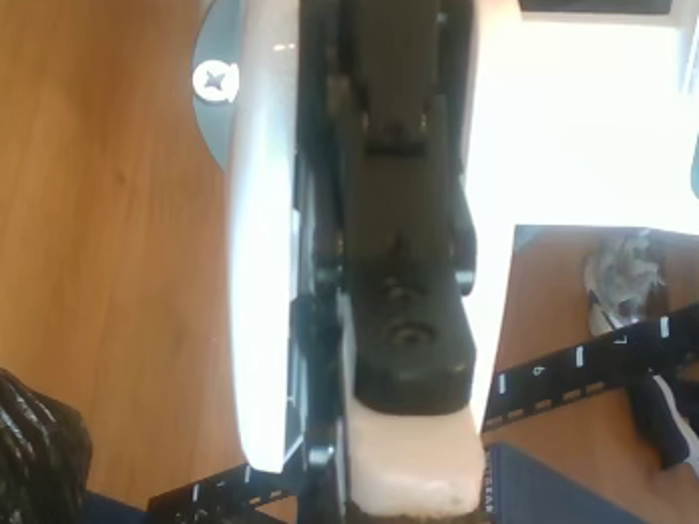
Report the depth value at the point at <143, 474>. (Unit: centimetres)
187.7 centimetres
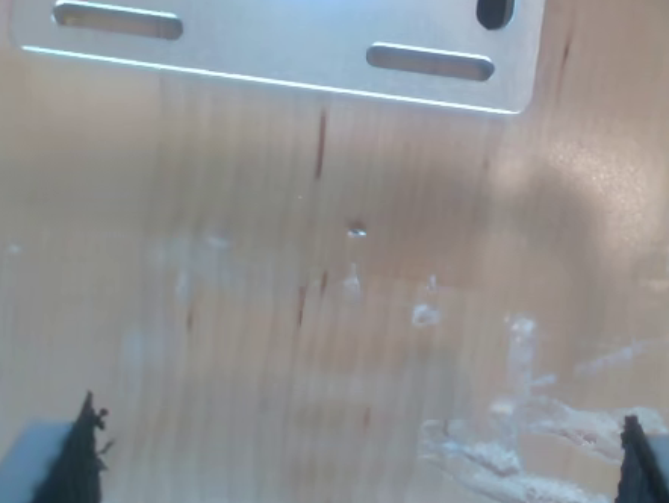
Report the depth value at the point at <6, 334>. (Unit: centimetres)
23.6 centimetres
